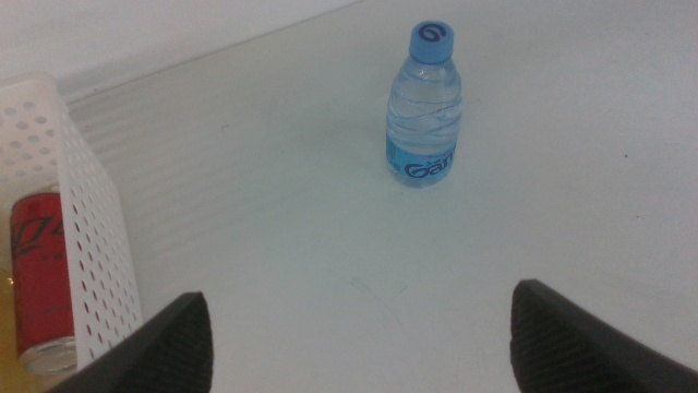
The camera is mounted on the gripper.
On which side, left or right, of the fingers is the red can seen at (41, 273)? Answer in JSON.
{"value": "left"}
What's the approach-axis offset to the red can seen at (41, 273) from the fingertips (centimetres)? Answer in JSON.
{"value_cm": 23.1}
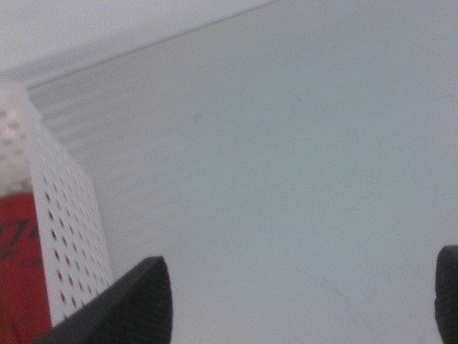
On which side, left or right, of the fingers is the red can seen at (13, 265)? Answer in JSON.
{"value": "left"}
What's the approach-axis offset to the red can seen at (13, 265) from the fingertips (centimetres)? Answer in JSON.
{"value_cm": 20.4}
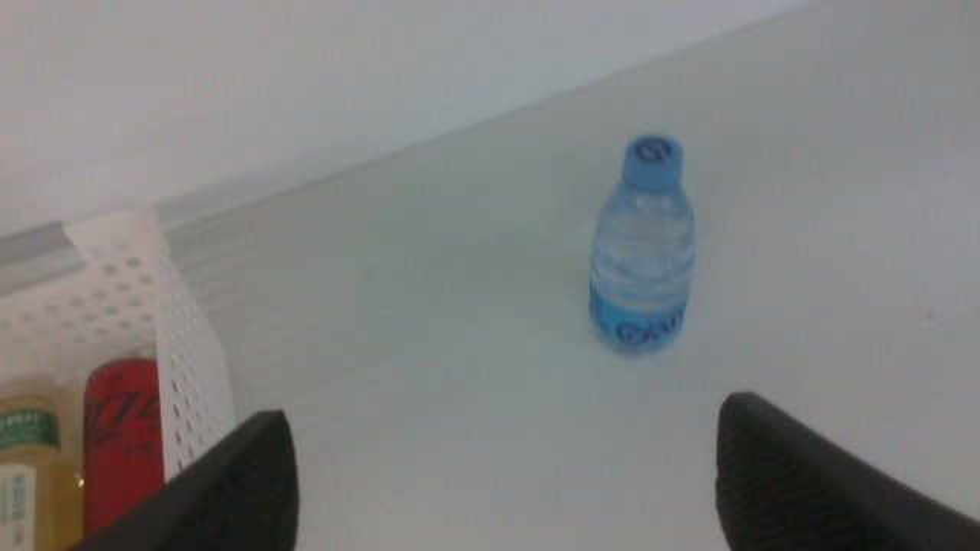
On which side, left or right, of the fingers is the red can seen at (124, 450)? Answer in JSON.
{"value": "left"}
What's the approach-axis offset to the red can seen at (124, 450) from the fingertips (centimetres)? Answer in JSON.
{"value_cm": 24.5}
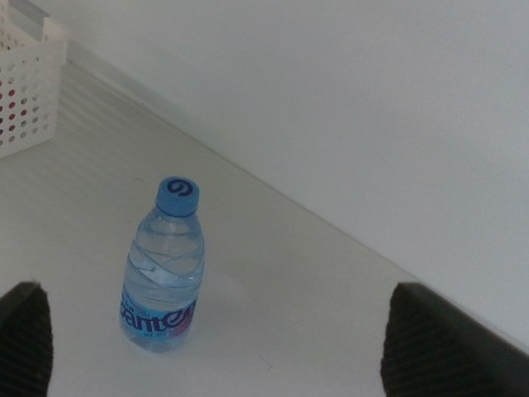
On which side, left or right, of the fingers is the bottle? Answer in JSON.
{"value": "left"}
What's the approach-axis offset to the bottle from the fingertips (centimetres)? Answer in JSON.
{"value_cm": 29.3}
